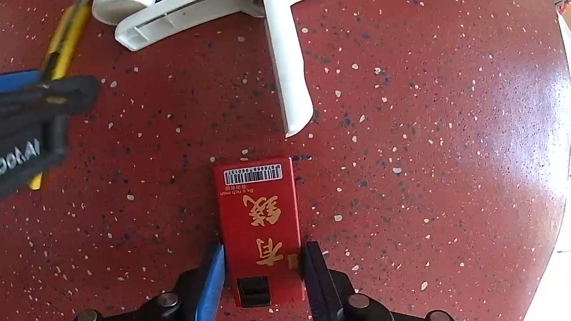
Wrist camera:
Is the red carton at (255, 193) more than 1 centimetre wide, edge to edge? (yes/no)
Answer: Yes
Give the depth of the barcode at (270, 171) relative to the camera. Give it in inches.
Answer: ~4.6 inches
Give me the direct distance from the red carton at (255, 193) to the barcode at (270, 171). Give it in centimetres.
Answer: ~1.1 centimetres
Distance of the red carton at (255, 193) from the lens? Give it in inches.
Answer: ~4.6 inches
